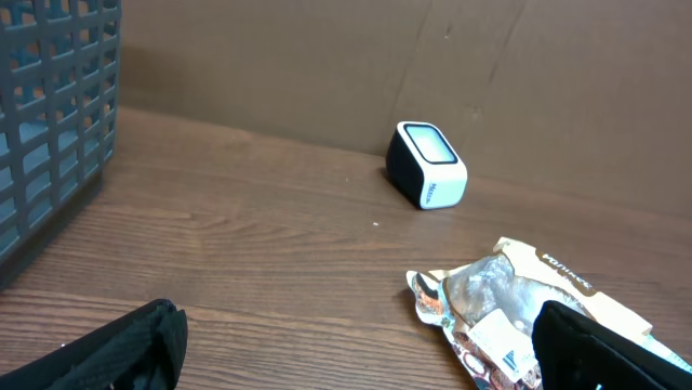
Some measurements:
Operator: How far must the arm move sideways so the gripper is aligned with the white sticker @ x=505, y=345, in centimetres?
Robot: right: 12.9 centimetres
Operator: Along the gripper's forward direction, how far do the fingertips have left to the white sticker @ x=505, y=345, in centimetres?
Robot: roughly 13.2 centimetres
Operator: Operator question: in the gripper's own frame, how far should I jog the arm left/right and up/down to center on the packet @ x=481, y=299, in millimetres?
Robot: right: 125 millimetres, down: 158 millimetres
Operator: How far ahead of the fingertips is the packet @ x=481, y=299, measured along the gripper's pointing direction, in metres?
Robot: roughly 0.180 metres
